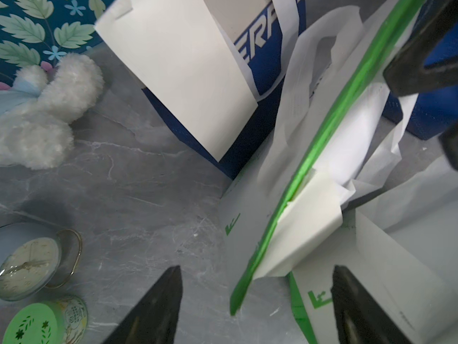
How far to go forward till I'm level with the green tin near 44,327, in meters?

roughly 0.100 meters

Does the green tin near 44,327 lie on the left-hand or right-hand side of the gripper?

left

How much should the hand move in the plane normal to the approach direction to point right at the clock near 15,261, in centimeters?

left: 29.9 centimeters and down: 16.4 centimeters

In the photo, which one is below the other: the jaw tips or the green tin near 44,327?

the green tin near 44,327

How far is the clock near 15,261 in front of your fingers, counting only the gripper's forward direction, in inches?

roughly 5.4 inches

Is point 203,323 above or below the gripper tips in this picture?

below

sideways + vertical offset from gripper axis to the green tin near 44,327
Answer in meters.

left: 0.258 meters and down: 0.226 meters

